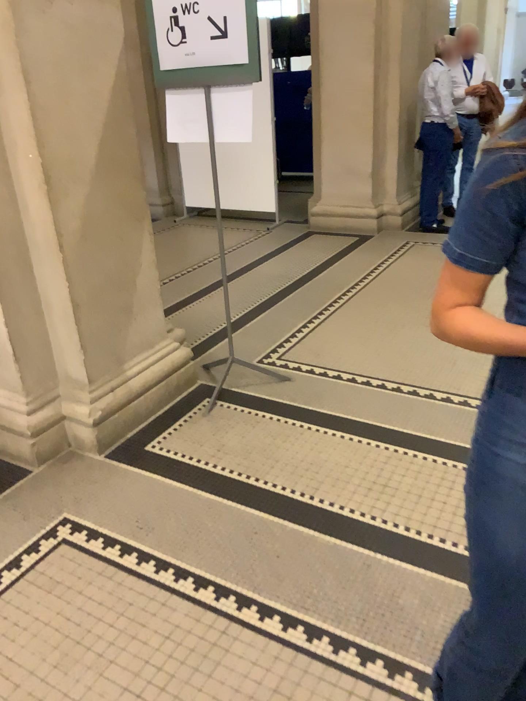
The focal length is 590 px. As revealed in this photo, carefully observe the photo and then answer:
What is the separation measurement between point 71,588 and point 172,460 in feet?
2.38

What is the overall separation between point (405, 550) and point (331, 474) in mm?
487

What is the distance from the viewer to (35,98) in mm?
2074

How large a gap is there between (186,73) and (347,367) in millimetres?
1629

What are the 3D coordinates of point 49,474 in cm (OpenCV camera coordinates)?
(-90, 52, 245)

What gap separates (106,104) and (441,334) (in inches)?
75.4

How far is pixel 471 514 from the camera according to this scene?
1.01m

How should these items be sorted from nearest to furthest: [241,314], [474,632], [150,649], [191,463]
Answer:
[474,632], [150,649], [191,463], [241,314]

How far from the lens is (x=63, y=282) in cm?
233

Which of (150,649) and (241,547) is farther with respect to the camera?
(241,547)

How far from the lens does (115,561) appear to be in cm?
196

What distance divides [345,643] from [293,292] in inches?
114

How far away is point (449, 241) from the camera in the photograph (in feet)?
3.09

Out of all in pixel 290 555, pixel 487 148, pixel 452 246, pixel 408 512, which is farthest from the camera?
pixel 408 512

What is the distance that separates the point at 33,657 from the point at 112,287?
4.79 ft

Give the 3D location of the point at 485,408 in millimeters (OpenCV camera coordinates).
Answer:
(375, 101, 995)

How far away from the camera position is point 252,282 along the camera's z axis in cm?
450

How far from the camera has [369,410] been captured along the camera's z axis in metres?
2.75

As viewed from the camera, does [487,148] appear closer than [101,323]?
Yes

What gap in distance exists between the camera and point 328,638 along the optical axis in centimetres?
164

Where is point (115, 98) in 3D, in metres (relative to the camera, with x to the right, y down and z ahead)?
(-0.61, -1.02, 2.38)

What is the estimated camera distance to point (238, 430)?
8.80 ft

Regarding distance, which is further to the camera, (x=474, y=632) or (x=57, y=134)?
(x=57, y=134)
